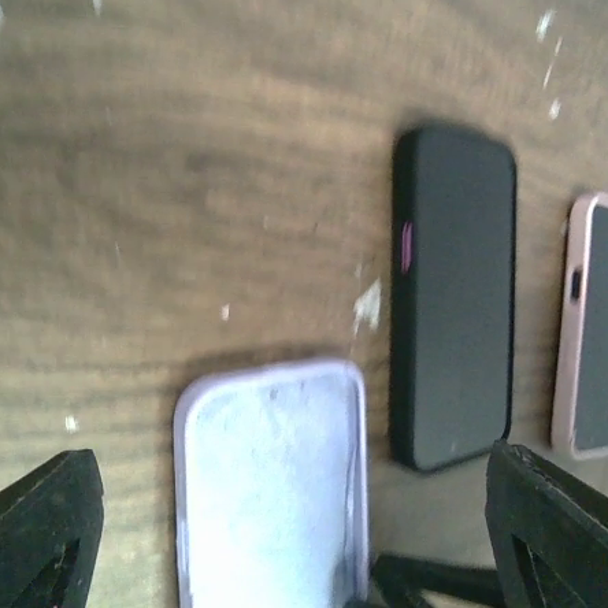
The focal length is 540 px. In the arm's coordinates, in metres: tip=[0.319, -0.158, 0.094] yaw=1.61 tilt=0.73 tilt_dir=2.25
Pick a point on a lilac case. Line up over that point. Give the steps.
Lilac case: at (271, 440)
Where the gripper would land: (130, 392)
Offset right in the image ≈ 0.052 m
Offset up in the image ≈ -0.025 m
Image right, in the arm's axes = (cos(yaw), sin(yaw)) = (cos(1.61), sin(1.61)) = (-0.039, 0.999)
Image up, in the arm's axes = (-sin(yaw), cos(yaw)) = (-0.999, -0.039)
Move = offset right × image right + offset up × image up = 0.052 × (-0.039, 0.999) + (-0.025) × (-0.999, -0.039) = (0.023, 0.053) m
New position = tip + move = (0.319, -0.158) + (0.023, 0.053) = (0.342, -0.105) m
Length of the move = √(0.023² + 0.053²) = 0.058 m
Already lined up (within 0.02 m)? 0.058 ≥ 0.02, so no
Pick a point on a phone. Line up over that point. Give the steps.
Phone: at (600, 355)
Where the gripper would land: (130, 392)
Offset right in the image ≈ 0.275 m
Offset up in the image ≈ -0.016 m, after correcting for the viewing angle (in raw pixels, the point is above the landing spot)
Image right, in the arm's axes = (cos(yaw), sin(yaw)) = (cos(1.61), sin(1.61)) = (-0.039, 0.999)
Image up, in the arm's axes = (-sin(yaw), cos(yaw)) = (-0.999, -0.039)
Move = offset right × image right + offset up × image up = 0.275 × (-0.039, 0.999) + (-0.016) × (-0.999, -0.039) = (0.005, 0.275) m
New position = tip + move = (0.319, -0.158) + (0.005, 0.275) = (0.324, 0.117) m
Length of the move = √(0.005² + 0.275²) = 0.275 m
Already lined up (within 0.02 m)? 0.275 ≥ 0.02, so no
